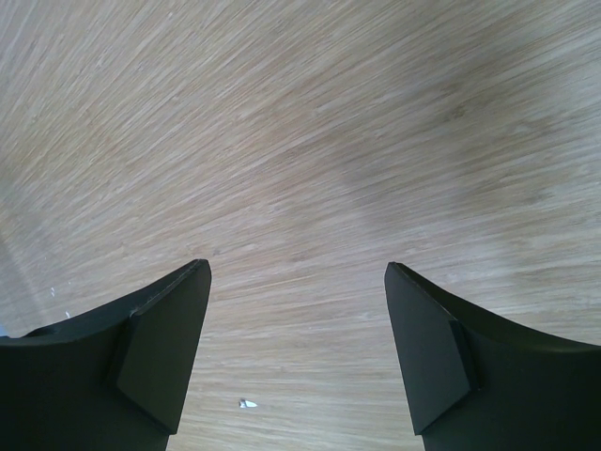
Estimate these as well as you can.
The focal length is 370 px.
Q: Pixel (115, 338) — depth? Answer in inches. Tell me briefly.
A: Pixel (115, 338) lies at roughly 3.0 in from the camera.
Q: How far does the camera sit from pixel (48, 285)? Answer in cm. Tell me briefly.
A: From the viewpoint of this photo, pixel (48, 285) is 53.8 cm away.
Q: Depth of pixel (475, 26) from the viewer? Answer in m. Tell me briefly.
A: Looking through the camera, pixel (475, 26) is about 0.167 m away.
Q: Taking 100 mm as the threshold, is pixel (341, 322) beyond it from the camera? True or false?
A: True
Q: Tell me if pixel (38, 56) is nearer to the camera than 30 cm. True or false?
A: False
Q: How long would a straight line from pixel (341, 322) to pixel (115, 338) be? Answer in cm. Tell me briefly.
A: The straight-line distance between pixel (341, 322) and pixel (115, 338) is 20.3 cm.
